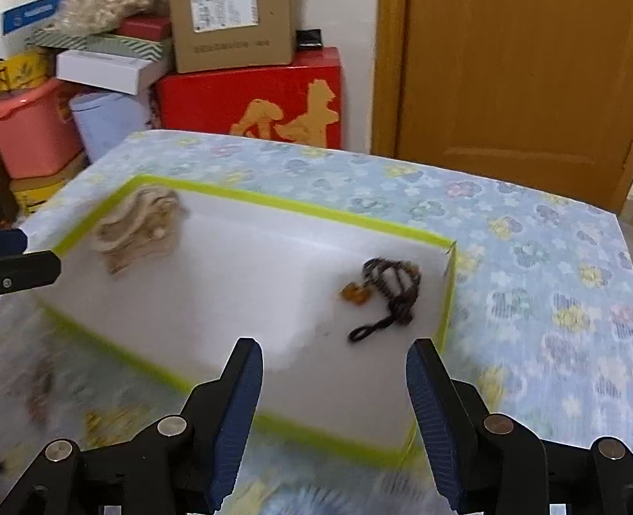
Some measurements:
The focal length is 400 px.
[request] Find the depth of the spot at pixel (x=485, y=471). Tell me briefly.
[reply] The estimated depth of the spot at pixel (x=485, y=471) from the camera is 2.6 in.
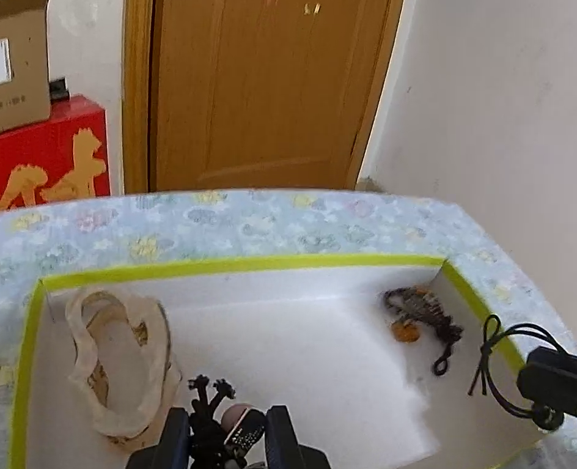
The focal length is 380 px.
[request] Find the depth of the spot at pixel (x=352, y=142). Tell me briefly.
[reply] The estimated depth of the spot at pixel (x=352, y=142) from the camera is 53.7 in.
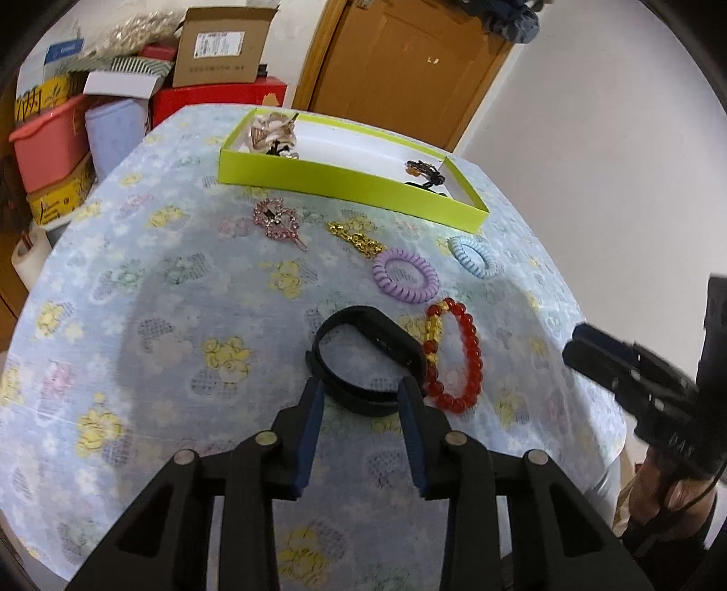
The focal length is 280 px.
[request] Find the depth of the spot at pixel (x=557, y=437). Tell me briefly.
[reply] The estimated depth of the spot at pixel (x=557, y=437) from the camera is 6.6 in.
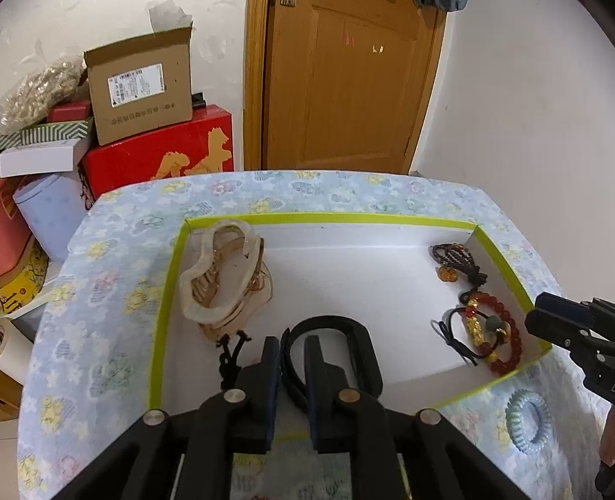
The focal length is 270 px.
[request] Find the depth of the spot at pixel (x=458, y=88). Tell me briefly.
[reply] The estimated depth of the spot at pixel (x=458, y=88) from the camera is 37.9 in.
